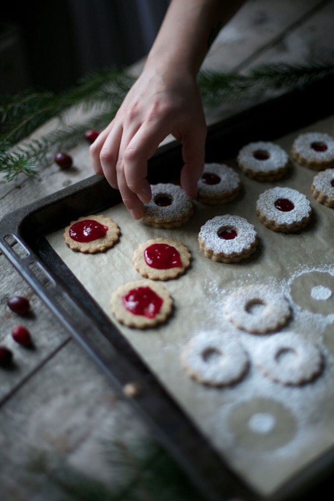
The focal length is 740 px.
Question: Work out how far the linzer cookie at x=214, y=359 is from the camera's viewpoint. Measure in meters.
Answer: 0.573 meters.

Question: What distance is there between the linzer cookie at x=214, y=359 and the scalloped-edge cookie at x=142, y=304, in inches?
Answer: 3.0 inches.

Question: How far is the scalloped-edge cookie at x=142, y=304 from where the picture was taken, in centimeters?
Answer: 60.0 centimeters.

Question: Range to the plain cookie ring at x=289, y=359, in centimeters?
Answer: 57.0 centimeters.

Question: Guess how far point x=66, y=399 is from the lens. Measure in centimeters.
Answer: 56.0 centimeters.

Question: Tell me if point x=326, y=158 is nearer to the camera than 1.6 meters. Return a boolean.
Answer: True

